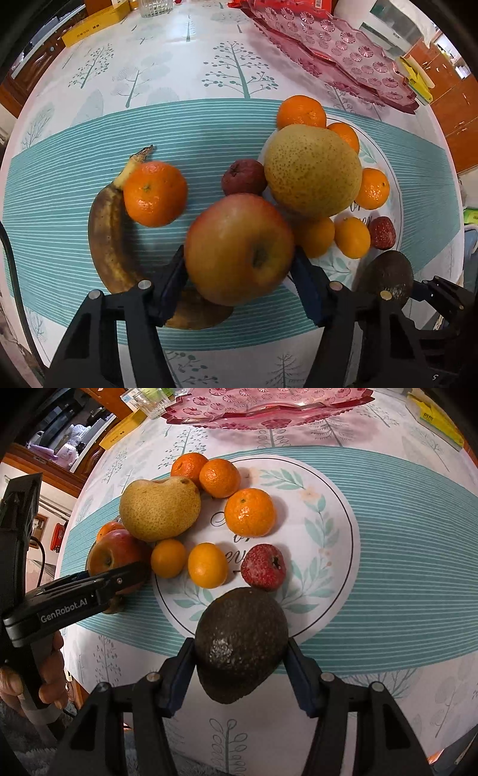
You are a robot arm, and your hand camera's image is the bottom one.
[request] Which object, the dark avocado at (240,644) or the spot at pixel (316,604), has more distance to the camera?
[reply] the spot at pixel (316,604)
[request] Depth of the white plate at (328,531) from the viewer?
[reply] 129 mm
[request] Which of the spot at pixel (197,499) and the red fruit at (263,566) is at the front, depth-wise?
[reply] the red fruit at (263,566)
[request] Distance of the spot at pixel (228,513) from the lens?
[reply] 127 mm
